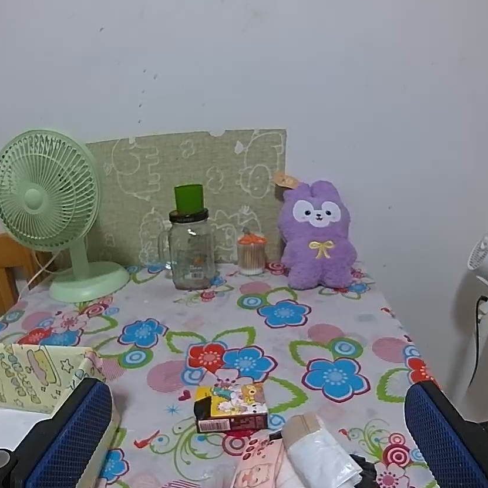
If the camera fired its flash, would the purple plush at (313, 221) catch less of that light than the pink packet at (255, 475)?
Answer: yes
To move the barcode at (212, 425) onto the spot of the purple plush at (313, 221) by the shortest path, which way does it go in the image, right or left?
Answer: right
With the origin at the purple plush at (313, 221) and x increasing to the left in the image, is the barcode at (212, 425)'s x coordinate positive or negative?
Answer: positive
